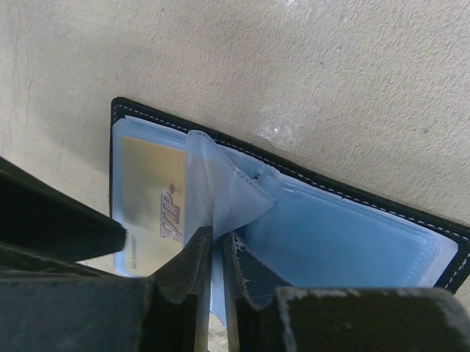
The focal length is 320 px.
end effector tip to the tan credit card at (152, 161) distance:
4.6 cm
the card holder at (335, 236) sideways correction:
right: 4.5 cm
